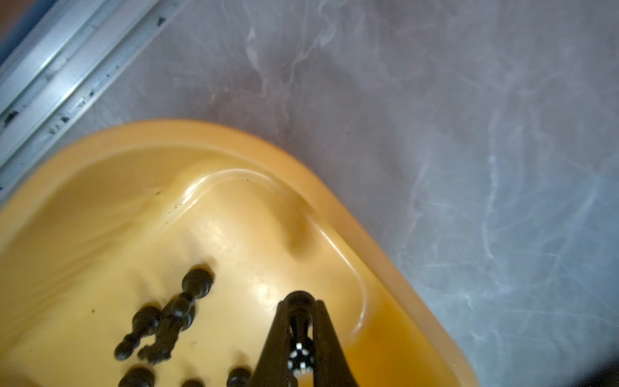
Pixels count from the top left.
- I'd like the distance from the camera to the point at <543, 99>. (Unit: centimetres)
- approx. 11.8cm
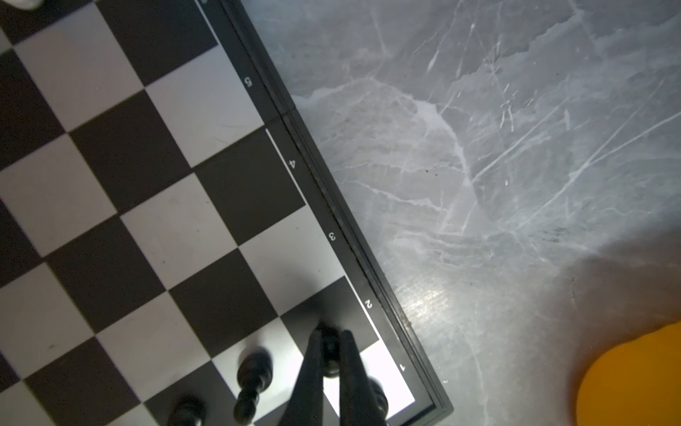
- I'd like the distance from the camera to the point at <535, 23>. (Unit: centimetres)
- approx. 13.2cm
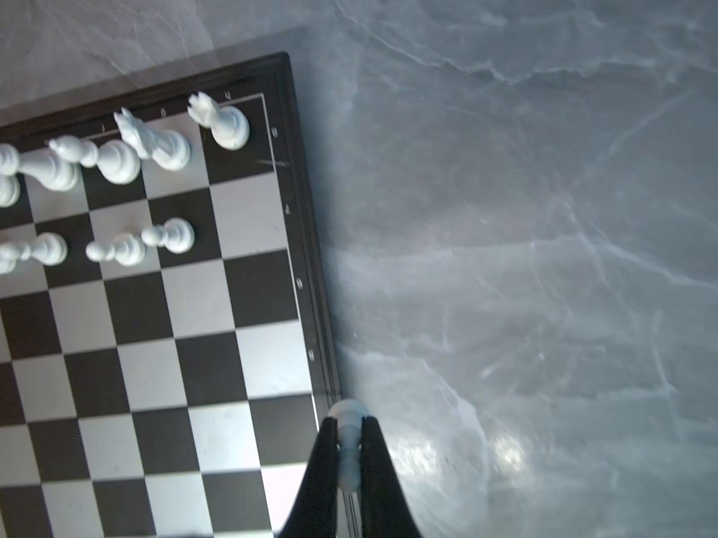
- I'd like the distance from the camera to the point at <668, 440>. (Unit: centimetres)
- approx. 16.6cm
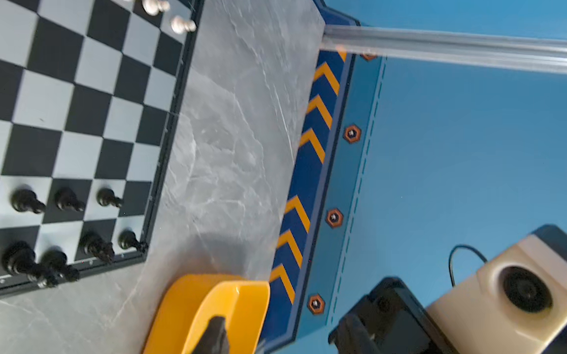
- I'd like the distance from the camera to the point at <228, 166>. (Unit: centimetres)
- approx. 53.2cm
